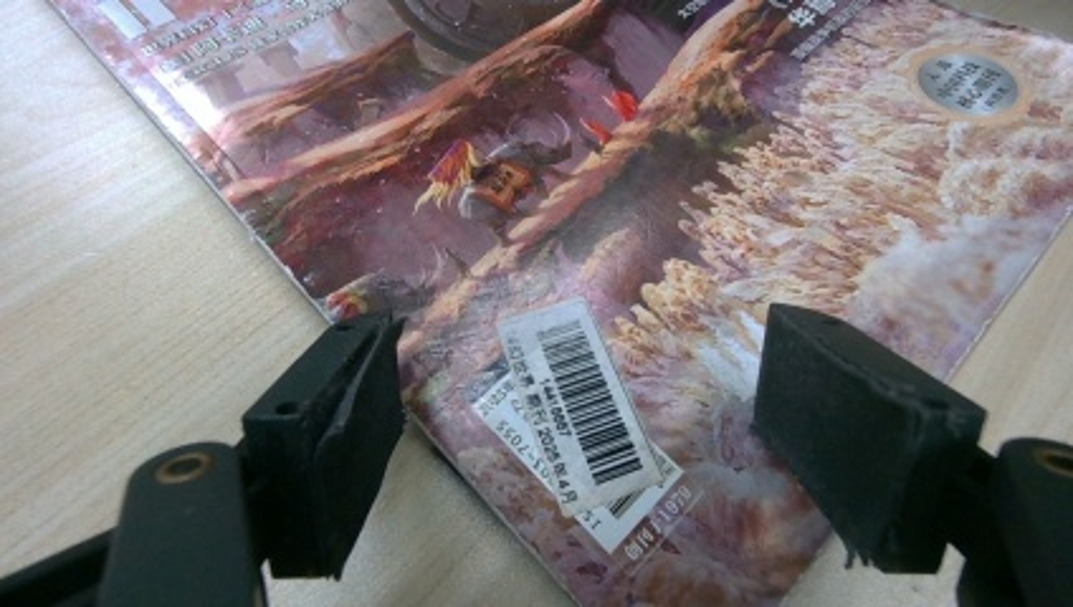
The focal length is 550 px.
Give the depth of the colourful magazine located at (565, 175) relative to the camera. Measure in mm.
Looks like 131 mm.
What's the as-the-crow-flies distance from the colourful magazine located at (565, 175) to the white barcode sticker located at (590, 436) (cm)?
approx 6.2 cm
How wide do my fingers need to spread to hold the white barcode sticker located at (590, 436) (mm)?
About 18 mm.
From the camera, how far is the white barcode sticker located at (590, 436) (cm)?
That's 10.1 cm.
